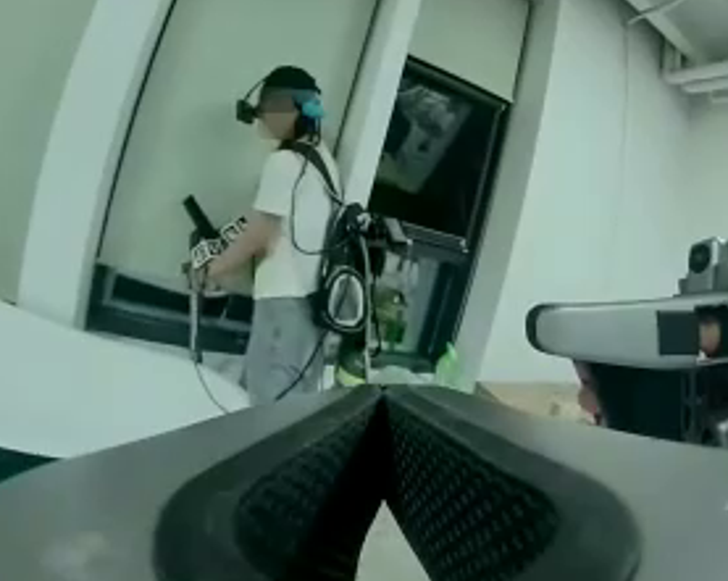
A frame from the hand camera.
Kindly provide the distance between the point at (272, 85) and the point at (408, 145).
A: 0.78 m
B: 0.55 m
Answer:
A
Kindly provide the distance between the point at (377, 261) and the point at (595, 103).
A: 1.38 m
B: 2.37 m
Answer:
A
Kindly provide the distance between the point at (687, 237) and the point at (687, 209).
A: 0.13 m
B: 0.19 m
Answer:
B
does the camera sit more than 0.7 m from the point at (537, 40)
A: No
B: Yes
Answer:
B
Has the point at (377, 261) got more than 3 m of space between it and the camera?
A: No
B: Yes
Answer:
A
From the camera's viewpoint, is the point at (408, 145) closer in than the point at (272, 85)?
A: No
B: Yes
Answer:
A
